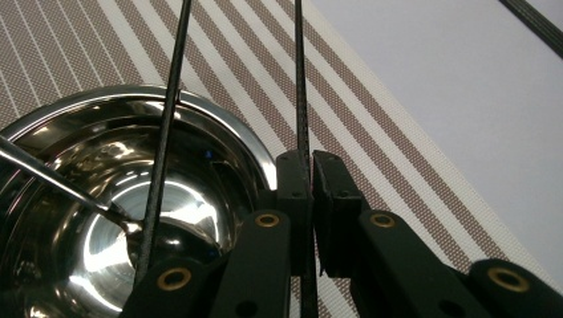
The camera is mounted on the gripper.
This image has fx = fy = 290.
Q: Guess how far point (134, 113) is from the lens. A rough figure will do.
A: around 140 mm
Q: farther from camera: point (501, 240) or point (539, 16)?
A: point (539, 16)
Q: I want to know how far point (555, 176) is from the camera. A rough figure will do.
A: around 207 mm
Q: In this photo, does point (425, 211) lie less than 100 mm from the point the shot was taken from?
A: no
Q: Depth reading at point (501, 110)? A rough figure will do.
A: around 224 mm
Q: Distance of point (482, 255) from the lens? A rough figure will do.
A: around 178 mm
